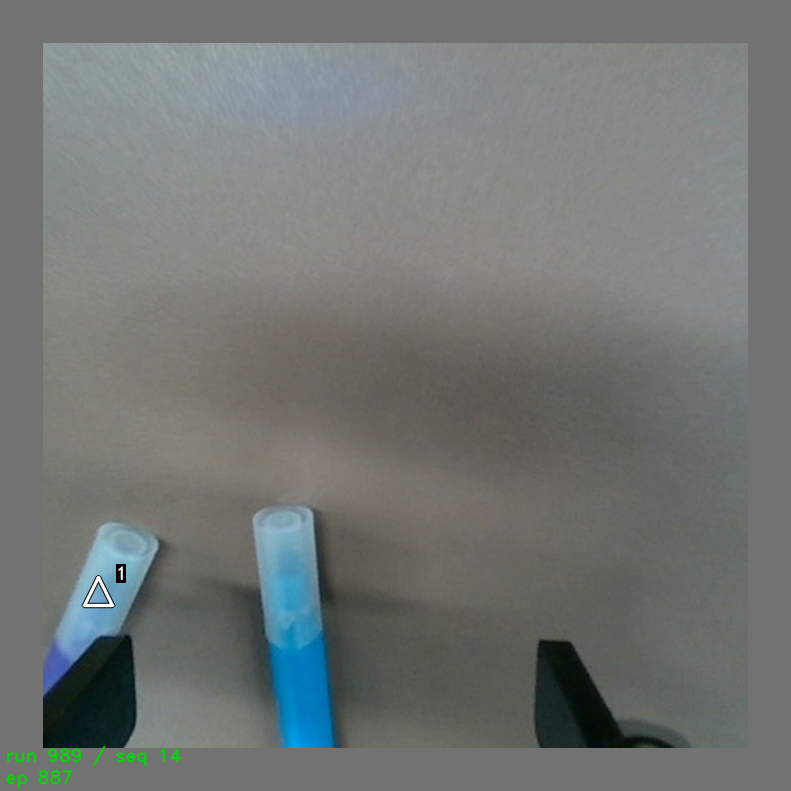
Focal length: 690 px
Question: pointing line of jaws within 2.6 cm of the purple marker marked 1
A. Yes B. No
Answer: B

